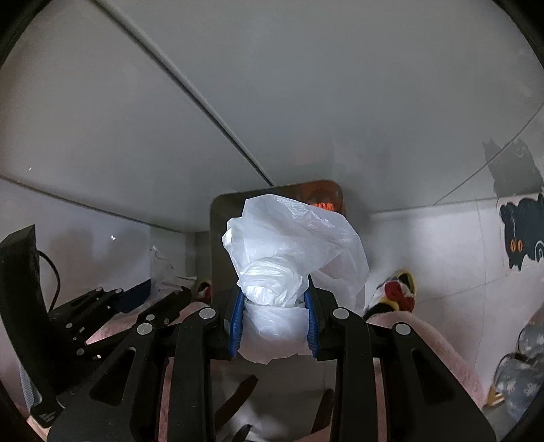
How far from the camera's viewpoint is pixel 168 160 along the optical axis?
210mm

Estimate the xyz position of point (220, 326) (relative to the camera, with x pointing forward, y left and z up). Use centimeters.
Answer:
(7.2, 1.9, -3.9)

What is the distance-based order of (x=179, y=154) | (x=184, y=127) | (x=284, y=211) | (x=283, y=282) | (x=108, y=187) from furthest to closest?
(x=108, y=187) > (x=179, y=154) > (x=184, y=127) > (x=284, y=211) > (x=283, y=282)

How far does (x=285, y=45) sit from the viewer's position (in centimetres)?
8.8

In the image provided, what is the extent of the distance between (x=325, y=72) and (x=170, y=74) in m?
0.102

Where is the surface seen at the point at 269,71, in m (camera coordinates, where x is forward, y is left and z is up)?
(0.109, 0.001, 0.098)

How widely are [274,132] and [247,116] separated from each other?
0.111 feet

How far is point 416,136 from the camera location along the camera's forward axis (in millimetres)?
168

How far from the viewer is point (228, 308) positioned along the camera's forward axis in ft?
0.265

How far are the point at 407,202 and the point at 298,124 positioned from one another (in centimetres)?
40.7

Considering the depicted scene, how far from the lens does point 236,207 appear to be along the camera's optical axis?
301mm

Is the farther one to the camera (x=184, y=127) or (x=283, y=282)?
(x=184, y=127)

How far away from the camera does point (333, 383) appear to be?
49.8 centimetres

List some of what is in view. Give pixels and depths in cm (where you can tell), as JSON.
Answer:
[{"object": "crumpled white plastic bag", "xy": [292, 252], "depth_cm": 10.8}, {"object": "black cat sticker", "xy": [520, 235]}, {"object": "bin", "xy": [218, 238]}]

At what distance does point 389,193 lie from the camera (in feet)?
1.175

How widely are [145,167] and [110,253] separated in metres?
0.292

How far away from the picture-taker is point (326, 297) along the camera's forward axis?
8.9cm

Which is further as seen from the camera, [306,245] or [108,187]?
[108,187]
